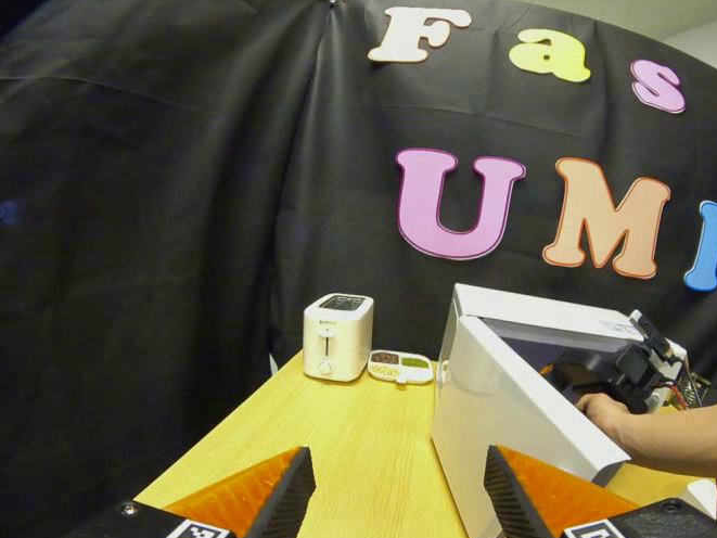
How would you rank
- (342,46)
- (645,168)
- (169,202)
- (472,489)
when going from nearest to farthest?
(472,489) < (169,202) < (645,168) < (342,46)

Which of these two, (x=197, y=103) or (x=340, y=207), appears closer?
(x=197, y=103)

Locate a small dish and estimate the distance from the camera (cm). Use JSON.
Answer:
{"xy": [400, 367], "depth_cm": 70.9}

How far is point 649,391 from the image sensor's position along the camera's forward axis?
282 millimetres

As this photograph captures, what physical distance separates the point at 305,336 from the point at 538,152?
71.4 cm

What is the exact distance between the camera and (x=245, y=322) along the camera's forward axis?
31.33 inches

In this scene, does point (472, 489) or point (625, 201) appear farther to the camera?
point (625, 201)

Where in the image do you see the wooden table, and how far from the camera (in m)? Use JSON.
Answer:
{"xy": [367, 468], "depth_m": 0.390}

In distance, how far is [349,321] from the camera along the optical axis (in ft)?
2.073

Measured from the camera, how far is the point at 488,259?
2.564 feet

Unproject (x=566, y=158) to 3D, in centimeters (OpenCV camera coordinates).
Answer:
(49.1, -32.0, 69.6)

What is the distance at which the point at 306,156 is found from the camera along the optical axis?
81.8 centimetres

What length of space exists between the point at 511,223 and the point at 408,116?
1.302 feet

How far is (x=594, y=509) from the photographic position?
0.065 metres

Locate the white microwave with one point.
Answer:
(540, 314)

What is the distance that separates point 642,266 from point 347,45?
3.407 ft

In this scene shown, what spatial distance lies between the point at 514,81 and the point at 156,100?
0.811 m

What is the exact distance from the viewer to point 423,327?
84.6 centimetres

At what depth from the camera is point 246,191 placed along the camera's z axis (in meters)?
0.736

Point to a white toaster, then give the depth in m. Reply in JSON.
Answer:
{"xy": [337, 335], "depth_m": 0.627}

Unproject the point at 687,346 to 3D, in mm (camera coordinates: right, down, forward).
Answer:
(929, 225, 631)
